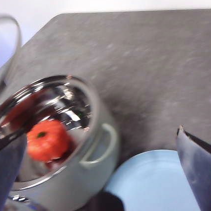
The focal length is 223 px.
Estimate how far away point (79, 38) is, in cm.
82.7
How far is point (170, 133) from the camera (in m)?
0.439
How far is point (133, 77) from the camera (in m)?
0.580
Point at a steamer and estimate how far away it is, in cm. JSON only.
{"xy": [95, 174], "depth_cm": 35.6}
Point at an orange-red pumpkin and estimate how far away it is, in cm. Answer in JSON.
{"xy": [47, 140], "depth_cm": 39.8}
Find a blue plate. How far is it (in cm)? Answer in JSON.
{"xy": [152, 183], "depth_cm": 38.7}
